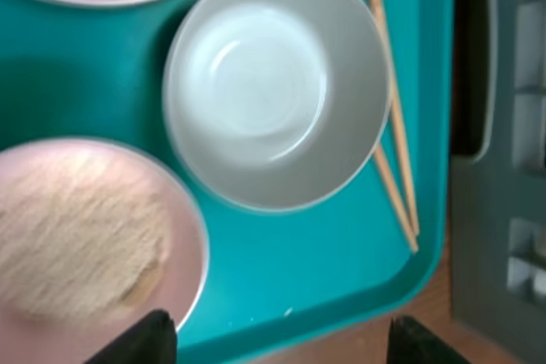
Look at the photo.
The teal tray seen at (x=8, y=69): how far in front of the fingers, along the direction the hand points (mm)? Around 136 mm.
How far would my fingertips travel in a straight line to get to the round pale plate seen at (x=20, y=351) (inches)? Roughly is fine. Around 7 in.
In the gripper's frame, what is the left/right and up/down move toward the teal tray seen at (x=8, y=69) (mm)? 132 mm left, 31 mm up.
